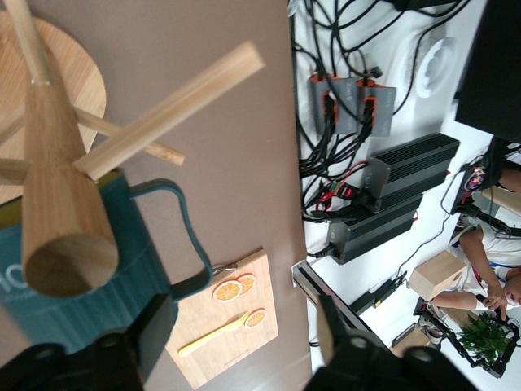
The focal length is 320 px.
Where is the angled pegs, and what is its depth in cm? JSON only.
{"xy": [172, 110], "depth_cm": 10.6}
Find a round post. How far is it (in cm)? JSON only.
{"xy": [57, 204], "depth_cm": 9.3}
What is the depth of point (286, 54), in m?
0.420
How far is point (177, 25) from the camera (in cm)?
33.5
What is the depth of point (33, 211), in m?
0.093
